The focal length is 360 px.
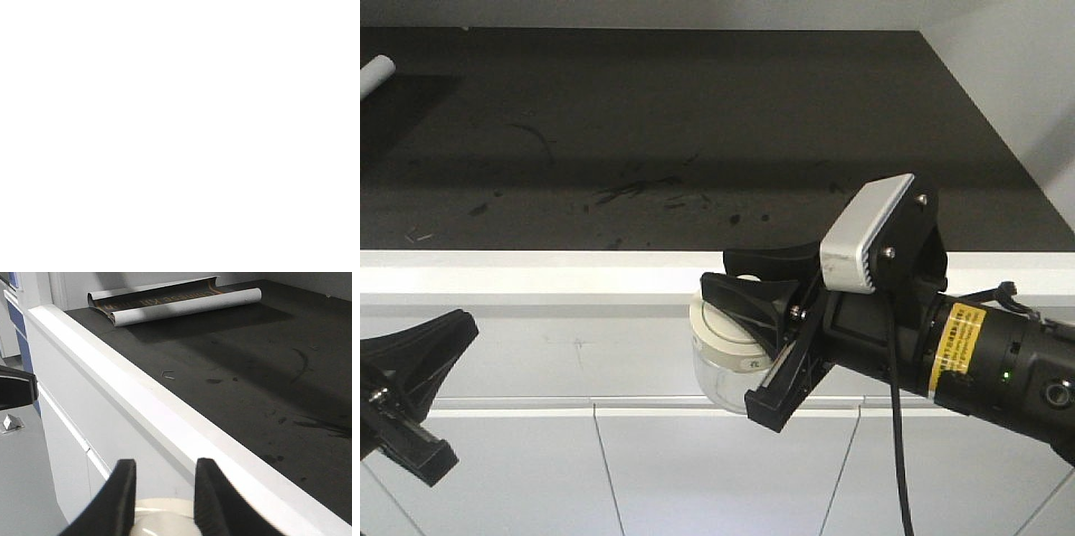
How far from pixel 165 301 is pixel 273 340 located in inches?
11.99

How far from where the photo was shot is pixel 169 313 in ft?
2.749

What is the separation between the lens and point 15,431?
1.745 m

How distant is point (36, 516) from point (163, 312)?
92.8cm

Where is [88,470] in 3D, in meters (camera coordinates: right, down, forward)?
(-0.185, 0.142, 0.753)

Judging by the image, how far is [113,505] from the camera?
0.285 ft

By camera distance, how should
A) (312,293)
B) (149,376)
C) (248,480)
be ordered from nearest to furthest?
(248,480) → (149,376) → (312,293)

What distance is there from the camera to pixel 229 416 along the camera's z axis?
0.497 m

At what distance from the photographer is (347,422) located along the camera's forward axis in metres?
0.495

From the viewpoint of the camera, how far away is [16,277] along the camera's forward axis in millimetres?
751

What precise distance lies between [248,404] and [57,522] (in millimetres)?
1028

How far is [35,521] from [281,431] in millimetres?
1119

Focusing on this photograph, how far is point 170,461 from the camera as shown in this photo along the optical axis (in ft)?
1.459

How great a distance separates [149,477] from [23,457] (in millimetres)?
1272

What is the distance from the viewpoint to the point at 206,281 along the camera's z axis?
108.1cm

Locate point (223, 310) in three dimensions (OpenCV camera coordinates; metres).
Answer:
(0.123, -0.240, 0.923)

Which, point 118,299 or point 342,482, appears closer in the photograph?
point 342,482

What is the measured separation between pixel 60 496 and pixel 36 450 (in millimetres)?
556

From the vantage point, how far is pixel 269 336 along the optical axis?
77.2 centimetres

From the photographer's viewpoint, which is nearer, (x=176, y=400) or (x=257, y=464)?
(x=257, y=464)

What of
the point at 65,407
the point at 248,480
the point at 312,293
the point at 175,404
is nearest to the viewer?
the point at 248,480

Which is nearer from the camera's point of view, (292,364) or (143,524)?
(143,524)

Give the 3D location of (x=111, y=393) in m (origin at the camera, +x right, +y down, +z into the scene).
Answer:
(-0.098, -0.016, 0.536)
